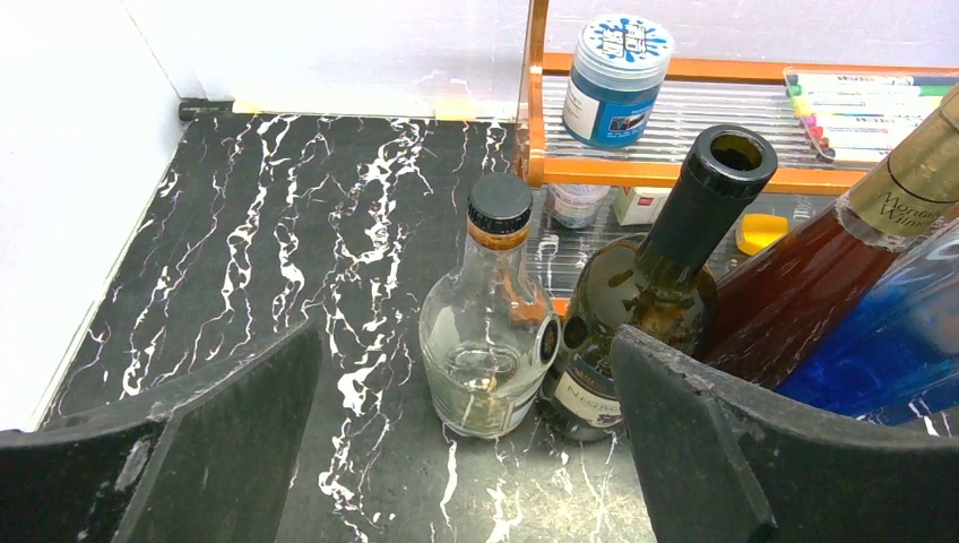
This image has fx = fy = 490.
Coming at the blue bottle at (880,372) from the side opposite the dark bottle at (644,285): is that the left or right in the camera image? Right
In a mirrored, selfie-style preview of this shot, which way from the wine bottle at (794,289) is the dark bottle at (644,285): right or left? Right
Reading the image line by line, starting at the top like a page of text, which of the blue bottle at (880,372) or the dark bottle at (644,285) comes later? The blue bottle
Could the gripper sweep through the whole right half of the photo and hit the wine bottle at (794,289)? Yes
